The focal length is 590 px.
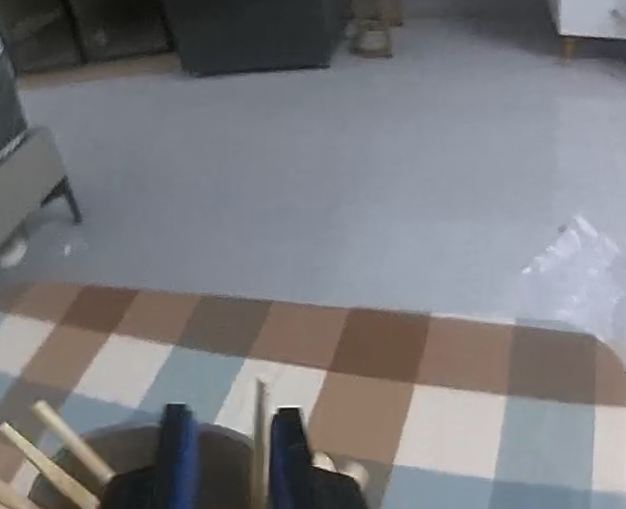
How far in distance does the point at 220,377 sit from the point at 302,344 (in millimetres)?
65

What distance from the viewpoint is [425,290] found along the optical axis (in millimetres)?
962

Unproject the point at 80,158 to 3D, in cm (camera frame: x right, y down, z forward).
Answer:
(-63.5, -26.9, 152.7)

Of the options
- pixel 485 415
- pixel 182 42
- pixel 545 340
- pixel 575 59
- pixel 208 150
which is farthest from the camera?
pixel 182 42

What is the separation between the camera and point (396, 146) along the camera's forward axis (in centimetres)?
133.2

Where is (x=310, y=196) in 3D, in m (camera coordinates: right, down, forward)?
(-0.005, -0.120, 1.222)

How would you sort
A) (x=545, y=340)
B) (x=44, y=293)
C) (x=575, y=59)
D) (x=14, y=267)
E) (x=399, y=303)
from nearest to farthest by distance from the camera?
(x=545, y=340), (x=44, y=293), (x=399, y=303), (x=14, y=267), (x=575, y=59)

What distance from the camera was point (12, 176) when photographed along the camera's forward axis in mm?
1043

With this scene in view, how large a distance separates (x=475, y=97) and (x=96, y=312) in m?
1.245

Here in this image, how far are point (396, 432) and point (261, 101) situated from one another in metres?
1.377

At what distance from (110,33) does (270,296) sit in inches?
54.86

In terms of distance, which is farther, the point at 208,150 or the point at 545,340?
the point at 208,150

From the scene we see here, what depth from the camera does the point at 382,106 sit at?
1.485 metres

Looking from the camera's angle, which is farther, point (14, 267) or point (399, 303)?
point (14, 267)

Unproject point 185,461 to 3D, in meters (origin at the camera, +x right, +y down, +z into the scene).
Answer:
(-0.022, 0.037, 0.099)

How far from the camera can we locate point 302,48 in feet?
5.594

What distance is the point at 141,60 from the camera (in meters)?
1.944

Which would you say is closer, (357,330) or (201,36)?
(357,330)

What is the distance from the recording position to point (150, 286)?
3.497ft

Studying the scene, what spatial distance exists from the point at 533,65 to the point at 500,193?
664mm

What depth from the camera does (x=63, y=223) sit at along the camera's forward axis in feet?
4.195

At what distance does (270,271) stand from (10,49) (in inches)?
66.57

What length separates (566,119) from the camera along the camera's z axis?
4.376ft
